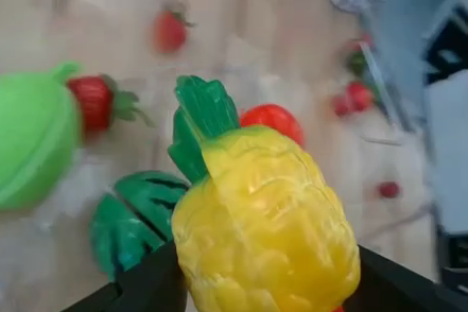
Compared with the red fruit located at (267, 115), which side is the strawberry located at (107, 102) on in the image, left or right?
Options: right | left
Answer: left
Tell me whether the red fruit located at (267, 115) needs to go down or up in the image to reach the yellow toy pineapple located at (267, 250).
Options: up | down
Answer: down
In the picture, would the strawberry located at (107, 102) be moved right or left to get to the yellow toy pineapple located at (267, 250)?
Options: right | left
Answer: right
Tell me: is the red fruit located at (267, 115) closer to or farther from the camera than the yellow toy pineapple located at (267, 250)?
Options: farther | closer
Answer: farther
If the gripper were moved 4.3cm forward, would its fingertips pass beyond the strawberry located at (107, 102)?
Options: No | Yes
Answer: No
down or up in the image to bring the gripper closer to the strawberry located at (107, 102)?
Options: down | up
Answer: up
